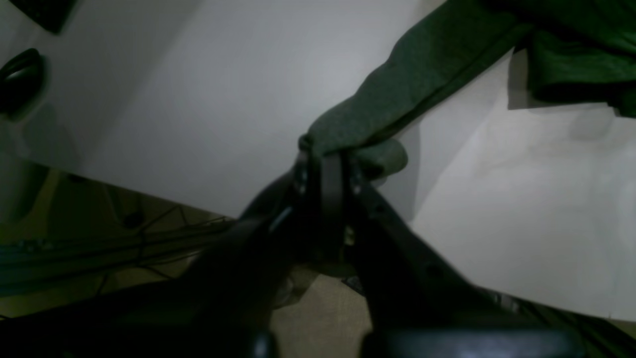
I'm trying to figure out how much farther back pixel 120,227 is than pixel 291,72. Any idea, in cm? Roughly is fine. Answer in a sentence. Along the optical axis, pixel 120,227 lies beyond pixel 291,72 by 81 cm.
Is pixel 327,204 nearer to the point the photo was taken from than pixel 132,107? yep
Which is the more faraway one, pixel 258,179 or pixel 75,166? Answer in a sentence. In this photo, of pixel 258,179 and pixel 75,166, the more distant one is pixel 75,166.
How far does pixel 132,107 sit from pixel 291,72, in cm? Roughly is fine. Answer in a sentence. As the crow flies, pixel 291,72 to pixel 132,107 is 18 cm.
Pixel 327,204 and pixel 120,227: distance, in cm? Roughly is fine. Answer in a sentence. A string stretched from pixel 327,204 to pixel 120,227 would measure 124 cm.
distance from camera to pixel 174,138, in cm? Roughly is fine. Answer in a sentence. Looking through the camera, pixel 174,138 is about 27 cm away.
